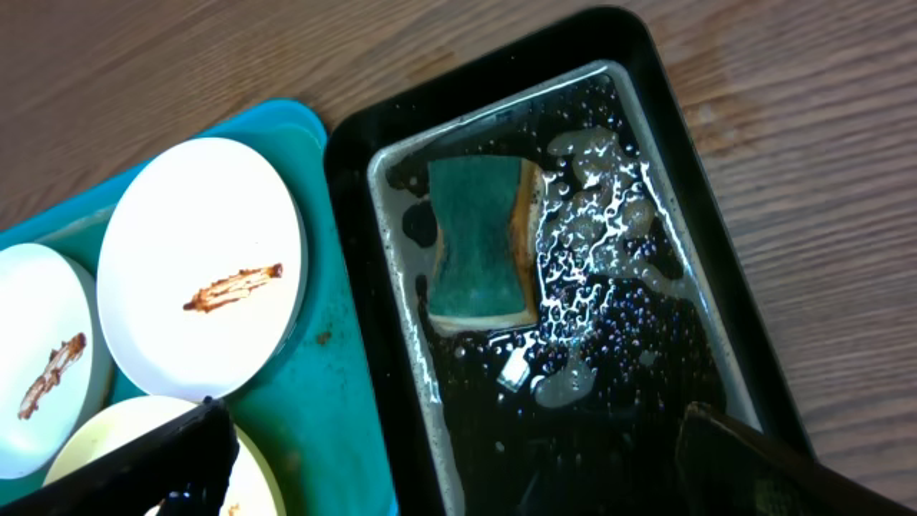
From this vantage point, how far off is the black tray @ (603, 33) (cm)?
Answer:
24.0 cm
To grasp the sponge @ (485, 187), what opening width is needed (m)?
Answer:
0.054 m
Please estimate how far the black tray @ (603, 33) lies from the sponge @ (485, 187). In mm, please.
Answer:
100 mm
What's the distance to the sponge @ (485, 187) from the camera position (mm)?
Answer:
247 mm
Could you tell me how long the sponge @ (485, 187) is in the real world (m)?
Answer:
0.092 m
